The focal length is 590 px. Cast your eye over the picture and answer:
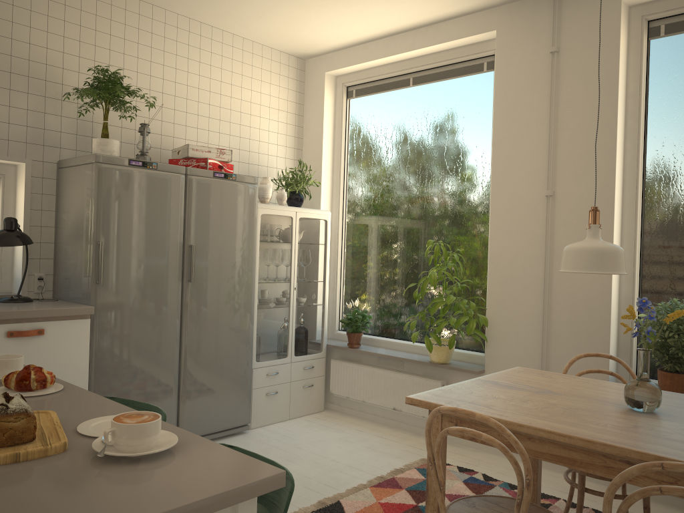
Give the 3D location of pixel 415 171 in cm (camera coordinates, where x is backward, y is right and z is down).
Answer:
(-449, 56, -61)

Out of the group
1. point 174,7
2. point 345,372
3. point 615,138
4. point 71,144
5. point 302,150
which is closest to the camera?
point 615,138

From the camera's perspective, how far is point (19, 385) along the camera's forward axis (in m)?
1.56

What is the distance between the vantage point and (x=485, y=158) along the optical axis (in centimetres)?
409

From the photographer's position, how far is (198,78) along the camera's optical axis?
429 centimetres

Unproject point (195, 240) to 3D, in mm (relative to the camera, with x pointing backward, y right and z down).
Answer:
(-3702, -916, -75)

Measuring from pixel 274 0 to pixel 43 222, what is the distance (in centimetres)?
202

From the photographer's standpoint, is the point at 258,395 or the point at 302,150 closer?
the point at 258,395

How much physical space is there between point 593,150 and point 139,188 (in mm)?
2629

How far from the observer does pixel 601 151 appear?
3401 millimetres

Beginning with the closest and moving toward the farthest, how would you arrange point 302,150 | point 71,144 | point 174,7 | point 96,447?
1. point 96,447
2. point 71,144
3. point 174,7
4. point 302,150

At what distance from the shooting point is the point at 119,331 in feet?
11.0

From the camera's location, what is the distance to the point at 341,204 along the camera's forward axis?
497 cm

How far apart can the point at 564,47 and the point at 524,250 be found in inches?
49.0

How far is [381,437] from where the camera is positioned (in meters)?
4.09

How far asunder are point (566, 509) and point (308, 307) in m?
2.34

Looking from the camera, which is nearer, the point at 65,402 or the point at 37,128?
the point at 65,402

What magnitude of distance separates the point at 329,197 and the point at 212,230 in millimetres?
1440

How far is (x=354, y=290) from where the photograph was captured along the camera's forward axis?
4876 millimetres

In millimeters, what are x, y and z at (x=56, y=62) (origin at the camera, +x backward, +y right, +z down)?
(-3556, -1714, -1139)

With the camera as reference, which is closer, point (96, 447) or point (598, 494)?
point (96, 447)

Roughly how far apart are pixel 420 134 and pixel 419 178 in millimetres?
328

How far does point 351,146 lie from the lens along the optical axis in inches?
194
